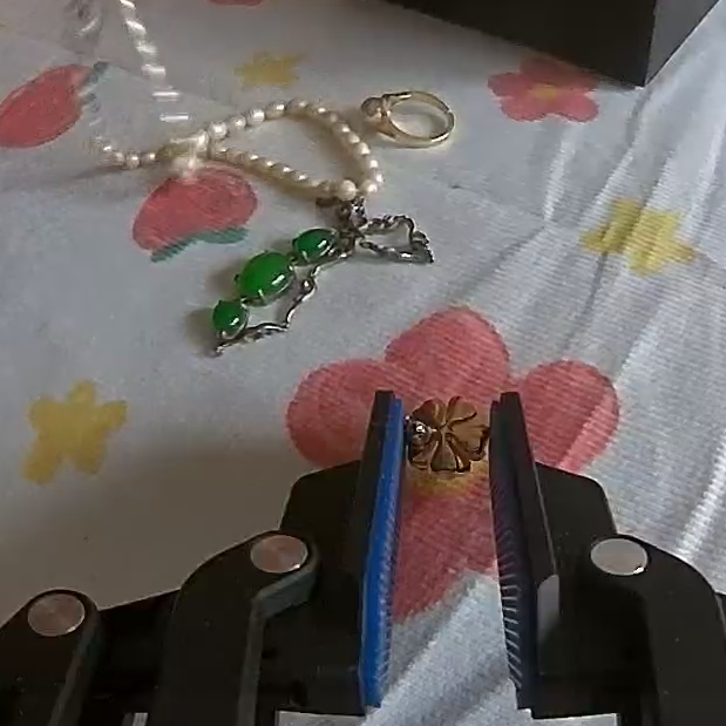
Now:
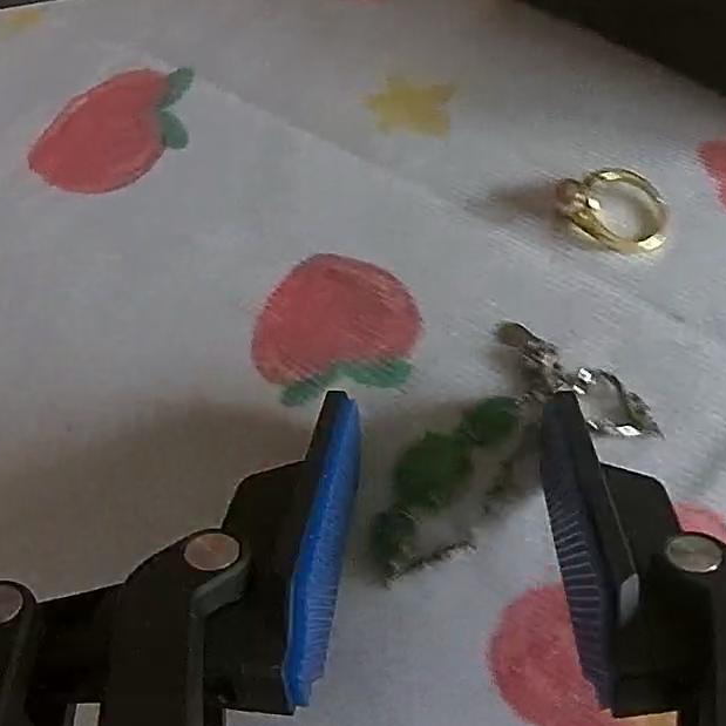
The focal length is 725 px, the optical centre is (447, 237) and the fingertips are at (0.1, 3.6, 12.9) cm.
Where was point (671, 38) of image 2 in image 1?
[473, 3]
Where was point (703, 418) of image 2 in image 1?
[471, 248]
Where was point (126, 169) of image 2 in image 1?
[52, 130]
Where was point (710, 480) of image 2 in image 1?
[473, 289]
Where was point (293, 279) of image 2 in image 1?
[168, 185]
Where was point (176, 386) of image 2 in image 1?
[80, 261]
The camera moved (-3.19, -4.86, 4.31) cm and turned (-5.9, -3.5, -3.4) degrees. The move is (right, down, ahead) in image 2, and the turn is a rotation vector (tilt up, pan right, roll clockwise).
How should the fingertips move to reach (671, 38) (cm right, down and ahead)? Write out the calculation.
Same point in image 1: (473, 3)
Lens distortion: too large to triangulate
Depth by eye ~ 18.3 cm
Right of the camera ~ 6.0 cm
Down from the camera ~ -5.4 cm
Offset = (right, down, depth) - fingertips = (6.0, -5.4, 18.3) - (0.1, 3.6, 12.9) = (5.9, -9.0, 5.4) cm
If I closed now, would that point be between the fingertips? no
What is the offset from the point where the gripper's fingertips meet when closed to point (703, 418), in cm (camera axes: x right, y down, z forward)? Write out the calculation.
Same point in image 1: (471, 248)
Lens distortion: large, but it has little effect on this depth
Without the rotation = (471, 248) rotated by (5.9, 3.5, 3.4) degrees = (517, 176)
Parallax in y = 176 - 418 = -242 px
Pixels from centre = 176 - 237 = -61 px
Depth = (focal length * move down - pixels from centre * move ahead) / parallax = (725 * (-4.86) - (-61) * 4.31) / (-242) = (-3523.5 - (-262.91)) / (-242) = -3260.59 / (-242) = 13.5 cm
Right of the camera ~ 5.1 cm
Down from the camera ~ 3.6 cm
Offset = (right, down, depth) - fingertips = (5.1, 3.6, 13.5) - (0.1, 3.6, 12.9) = (5.0, 0.0, 0.6) cm
If I closed now, would that point be between the fingertips? maybe
